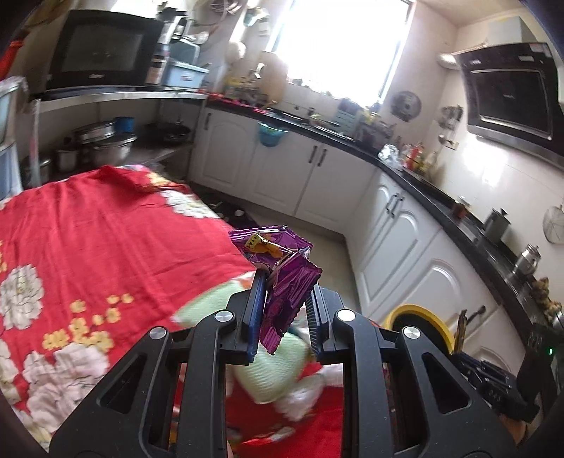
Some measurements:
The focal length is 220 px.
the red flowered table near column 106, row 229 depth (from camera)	29.3 cm
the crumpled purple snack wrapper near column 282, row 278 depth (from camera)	9.8 cm
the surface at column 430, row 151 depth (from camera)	156.4 cm
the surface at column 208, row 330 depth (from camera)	6.7 cm
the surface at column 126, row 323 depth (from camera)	19.4 cm
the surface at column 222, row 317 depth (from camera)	7.4 cm
